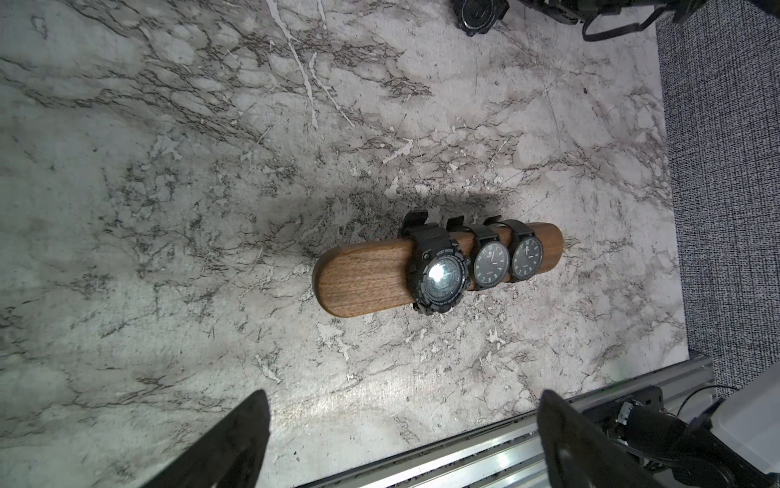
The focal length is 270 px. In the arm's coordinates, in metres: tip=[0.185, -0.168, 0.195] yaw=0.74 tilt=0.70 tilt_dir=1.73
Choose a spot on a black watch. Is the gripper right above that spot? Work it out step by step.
Black watch: pixel (437, 278)
Going straight down, the gripper lands at: (318, 323)
Offset right in the picture ≈ 0.073 m
Offset up in the picture ≈ 0.040 m
Picture right, in the arm's axes = (cos(yaw), sin(yaw)) = (cos(0.74), sin(0.74)) = (0.738, 0.674)
Picture up, in the arm's axes = (-sin(yaw), cos(yaw)) = (-0.674, 0.738)
Move = offset right × picture right + offset up × picture up = 0.073 × (0.738, 0.674) + 0.040 × (-0.674, 0.738) = (0.027, 0.079) m
Target = tip + move = (0.185, -0.168) + (0.027, 0.079) = (0.212, -0.089) m
Distance to move = √(0.027² + 0.079²) = 0.083 m
Lined up (within 0.02 m)? 0.083 ≥ 0.02, so no
